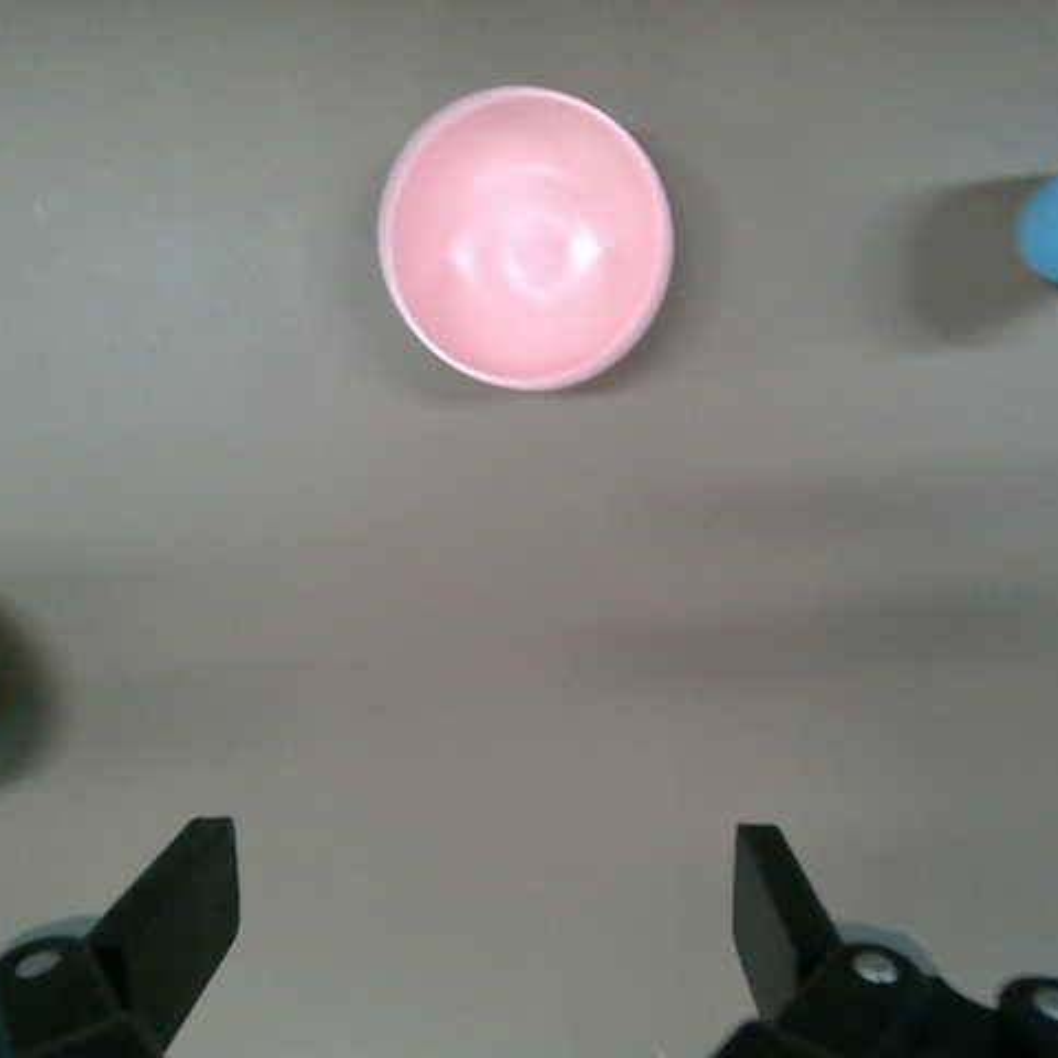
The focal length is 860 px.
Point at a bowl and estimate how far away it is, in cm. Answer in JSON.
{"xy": [523, 219], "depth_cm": 44.0}
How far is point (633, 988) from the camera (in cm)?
54.0
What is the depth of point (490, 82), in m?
0.437
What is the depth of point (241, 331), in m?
0.466
